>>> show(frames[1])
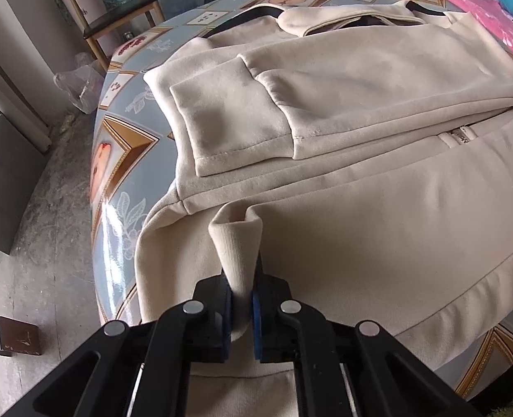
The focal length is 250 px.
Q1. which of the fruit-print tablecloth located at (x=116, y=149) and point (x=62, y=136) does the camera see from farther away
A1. Point (x=62, y=136)

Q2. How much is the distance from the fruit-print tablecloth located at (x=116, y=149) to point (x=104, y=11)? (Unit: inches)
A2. Roughly 66.0 inches

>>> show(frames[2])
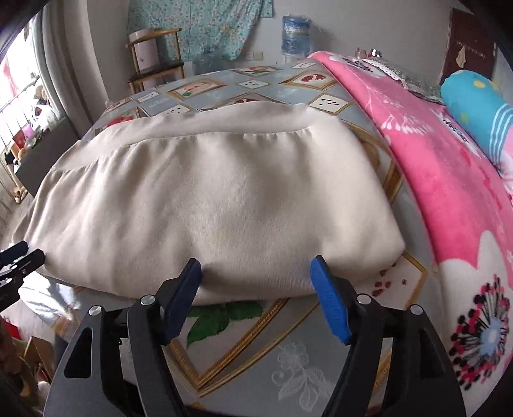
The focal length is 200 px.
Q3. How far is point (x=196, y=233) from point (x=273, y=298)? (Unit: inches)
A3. Roughly 2.9 inches

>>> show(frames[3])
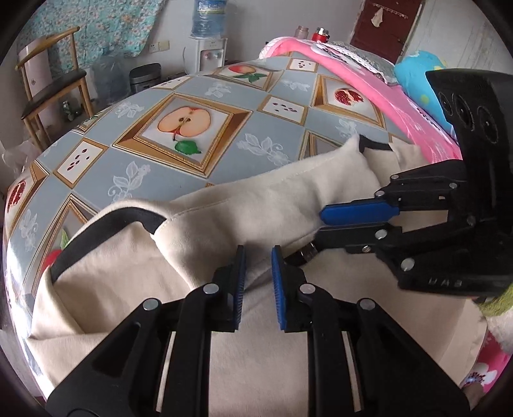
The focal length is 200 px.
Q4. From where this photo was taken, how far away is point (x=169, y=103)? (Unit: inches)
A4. Roughly 9.2 inches

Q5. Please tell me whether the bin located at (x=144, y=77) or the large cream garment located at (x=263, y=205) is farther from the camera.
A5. The bin

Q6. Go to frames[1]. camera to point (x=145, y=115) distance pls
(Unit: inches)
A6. Roughly 8.8 inches

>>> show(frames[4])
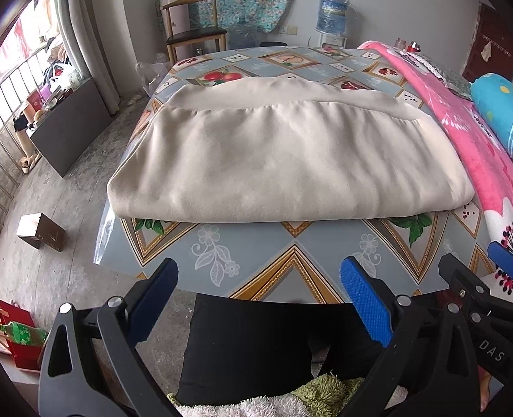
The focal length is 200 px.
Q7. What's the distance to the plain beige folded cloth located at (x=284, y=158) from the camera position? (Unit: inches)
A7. Roughly 8.1 inches

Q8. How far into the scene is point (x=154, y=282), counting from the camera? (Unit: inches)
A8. Roughly 3.3 inches

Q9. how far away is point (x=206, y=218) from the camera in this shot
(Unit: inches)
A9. Roughly 7.0 inches

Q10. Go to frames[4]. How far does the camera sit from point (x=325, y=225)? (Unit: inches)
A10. Roughly 7.6 inches

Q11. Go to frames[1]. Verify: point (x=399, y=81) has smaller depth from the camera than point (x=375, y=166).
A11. No

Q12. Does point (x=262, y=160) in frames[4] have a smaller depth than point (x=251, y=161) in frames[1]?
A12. No

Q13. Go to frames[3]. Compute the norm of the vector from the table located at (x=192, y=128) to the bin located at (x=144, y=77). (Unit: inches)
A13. Roughly 48.0 inches

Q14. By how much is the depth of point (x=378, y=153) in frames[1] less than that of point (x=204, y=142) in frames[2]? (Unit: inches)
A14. 1.5 inches

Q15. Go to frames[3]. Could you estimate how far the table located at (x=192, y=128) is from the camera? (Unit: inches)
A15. Roughly 8.2 inches

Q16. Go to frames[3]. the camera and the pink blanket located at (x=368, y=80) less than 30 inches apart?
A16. Yes

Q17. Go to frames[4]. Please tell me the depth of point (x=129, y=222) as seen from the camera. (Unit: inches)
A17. Roughly 7.8 inches

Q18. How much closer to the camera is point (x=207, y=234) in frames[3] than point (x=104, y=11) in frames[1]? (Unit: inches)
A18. 36.5 inches

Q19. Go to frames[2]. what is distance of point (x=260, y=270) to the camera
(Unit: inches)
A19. Roughly 4.6 inches

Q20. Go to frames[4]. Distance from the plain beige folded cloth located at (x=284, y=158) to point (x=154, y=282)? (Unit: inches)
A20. Roughly 6.7 inches

